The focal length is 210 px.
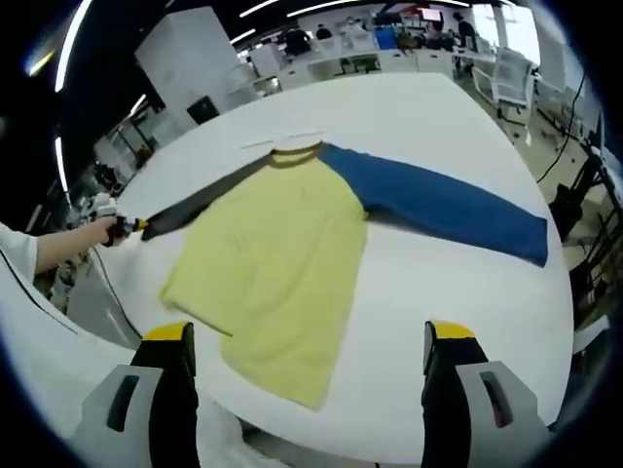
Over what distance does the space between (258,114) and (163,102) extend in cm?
312.2

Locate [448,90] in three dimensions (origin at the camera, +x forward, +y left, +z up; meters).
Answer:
(0.458, -0.484, 0.497)

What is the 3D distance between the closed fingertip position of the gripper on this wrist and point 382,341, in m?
0.096

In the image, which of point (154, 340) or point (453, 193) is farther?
point (453, 193)

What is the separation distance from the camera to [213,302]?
0.265 m

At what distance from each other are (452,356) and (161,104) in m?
4.030

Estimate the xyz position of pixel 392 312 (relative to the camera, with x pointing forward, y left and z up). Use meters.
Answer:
(0.192, -0.088, -0.082)

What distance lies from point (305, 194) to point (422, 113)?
38.2 centimetres

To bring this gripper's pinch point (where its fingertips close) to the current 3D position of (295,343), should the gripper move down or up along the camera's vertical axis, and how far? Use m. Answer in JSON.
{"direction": "down", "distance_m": 0.064}

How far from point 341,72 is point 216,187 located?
4.579 m

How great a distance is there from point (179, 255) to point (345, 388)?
384 mm

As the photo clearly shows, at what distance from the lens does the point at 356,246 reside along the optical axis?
24.9cm

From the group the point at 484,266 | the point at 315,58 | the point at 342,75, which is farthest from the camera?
the point at 342,75

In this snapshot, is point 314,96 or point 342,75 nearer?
point 314,96

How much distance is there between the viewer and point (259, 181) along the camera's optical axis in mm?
410

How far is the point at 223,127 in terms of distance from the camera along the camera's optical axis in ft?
2.822

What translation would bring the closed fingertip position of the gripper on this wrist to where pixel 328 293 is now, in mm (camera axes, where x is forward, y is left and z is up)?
(98, -11, -12)

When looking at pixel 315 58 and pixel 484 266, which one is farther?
pixel 315 58

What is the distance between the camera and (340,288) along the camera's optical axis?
0.226 m

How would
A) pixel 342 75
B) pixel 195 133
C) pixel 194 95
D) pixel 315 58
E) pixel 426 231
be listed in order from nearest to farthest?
pixel 426 231
pixel 195 133
pixel 315 58
pixel 194 95
pixel 342 75

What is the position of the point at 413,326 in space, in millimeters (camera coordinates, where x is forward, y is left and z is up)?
(175, -106, -93)

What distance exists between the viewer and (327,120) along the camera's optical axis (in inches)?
19.64

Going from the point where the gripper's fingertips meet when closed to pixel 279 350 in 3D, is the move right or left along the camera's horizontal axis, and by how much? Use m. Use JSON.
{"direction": "left", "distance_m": 0.043}

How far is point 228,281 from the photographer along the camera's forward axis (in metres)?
0.282

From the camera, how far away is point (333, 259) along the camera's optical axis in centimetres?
24.9

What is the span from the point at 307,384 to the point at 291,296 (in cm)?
10.6

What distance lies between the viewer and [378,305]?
20.2 cm
